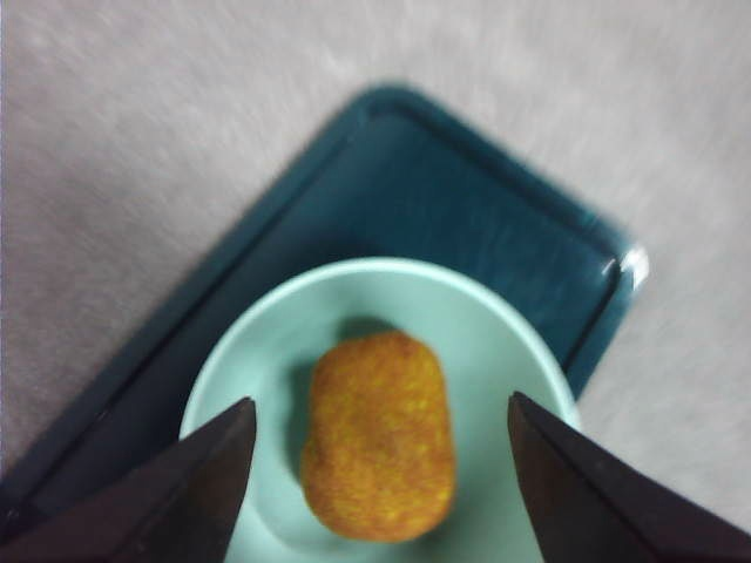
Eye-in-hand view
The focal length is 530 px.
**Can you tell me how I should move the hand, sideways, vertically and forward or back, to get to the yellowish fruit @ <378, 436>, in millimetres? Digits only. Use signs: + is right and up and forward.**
[-3, -38, 41]

